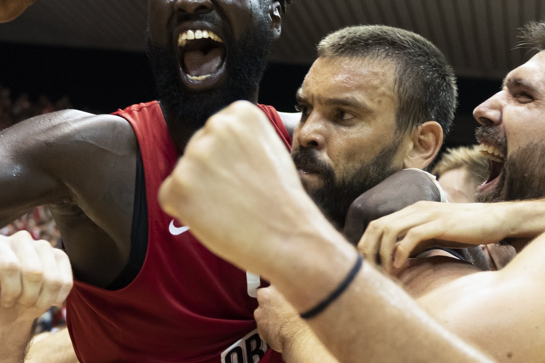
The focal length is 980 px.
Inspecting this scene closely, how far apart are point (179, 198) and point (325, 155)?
3.87ft

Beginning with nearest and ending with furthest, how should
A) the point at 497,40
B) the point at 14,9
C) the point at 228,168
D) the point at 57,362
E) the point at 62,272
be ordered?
the point at 228,168 → the point at 62,272 → the point at 14,9 → the point at 57,362 → the point at 497,40

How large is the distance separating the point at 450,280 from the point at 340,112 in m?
0.66

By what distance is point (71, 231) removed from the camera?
8.63 ft

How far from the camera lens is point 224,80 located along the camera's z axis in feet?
8.79

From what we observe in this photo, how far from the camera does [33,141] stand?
2.51 meters

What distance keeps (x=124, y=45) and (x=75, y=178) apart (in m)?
14.9

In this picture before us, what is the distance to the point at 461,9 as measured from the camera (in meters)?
13.4

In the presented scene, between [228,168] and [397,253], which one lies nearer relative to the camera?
[228,168]

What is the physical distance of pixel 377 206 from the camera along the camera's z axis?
2244 millimetres

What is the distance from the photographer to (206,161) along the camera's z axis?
1335 mm

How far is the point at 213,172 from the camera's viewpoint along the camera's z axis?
134 centimetres

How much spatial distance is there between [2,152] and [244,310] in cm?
75

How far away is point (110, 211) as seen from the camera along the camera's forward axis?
8.32ft

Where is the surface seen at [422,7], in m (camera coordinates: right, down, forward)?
(2.01, -2.35, 13.48)

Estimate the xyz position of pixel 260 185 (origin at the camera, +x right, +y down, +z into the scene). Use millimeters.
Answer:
(-17, 6, 1352)

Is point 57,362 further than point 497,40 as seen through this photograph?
No

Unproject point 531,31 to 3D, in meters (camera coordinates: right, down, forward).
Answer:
(0.65, -0.38, 2.54)

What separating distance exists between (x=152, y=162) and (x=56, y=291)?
2.60 feet

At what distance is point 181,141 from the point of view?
269cm

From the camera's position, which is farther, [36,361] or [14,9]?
[36,361]

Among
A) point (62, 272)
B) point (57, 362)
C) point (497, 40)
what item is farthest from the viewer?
point (497, 40)

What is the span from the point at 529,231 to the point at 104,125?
1.14m
